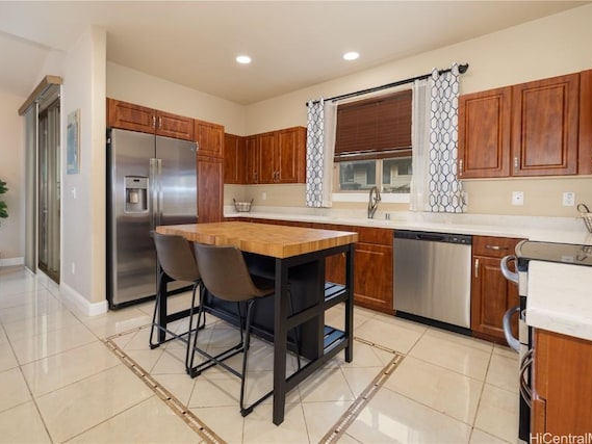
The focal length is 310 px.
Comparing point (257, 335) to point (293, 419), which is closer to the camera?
point (293, 419)

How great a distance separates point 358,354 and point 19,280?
4.60 metres

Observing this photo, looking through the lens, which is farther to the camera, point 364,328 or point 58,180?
point 58,180

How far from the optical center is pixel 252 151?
5.02 m

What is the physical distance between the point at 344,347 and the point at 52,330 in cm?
248

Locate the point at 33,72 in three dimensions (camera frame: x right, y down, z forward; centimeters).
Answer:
(-356, -203, 407)

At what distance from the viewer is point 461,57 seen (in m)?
3.22

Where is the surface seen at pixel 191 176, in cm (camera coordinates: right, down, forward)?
(-125, -55, 369)

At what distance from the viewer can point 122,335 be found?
2.55m

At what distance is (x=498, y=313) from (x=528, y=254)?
1275 mm

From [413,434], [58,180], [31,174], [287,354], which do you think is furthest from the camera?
[31,174]

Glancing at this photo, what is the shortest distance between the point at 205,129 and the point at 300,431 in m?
3.55

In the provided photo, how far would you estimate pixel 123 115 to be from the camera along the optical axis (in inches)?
125

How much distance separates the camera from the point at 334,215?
168 inches

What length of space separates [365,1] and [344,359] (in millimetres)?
2820

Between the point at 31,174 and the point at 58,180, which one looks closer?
the point at 58,180

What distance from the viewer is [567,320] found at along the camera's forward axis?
671 mm

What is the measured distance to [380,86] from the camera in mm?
3736

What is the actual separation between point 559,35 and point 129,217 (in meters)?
4.26

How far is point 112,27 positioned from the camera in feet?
9.48

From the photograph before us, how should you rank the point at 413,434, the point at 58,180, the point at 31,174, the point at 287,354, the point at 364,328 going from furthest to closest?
the point at 31,174 > the point at 58,180 > the point at 364,328 > the point at 287,354 > the point at 413,434

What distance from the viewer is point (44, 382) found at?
1.88 meters

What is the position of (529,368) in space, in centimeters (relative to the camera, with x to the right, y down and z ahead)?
(81, 51, 113)
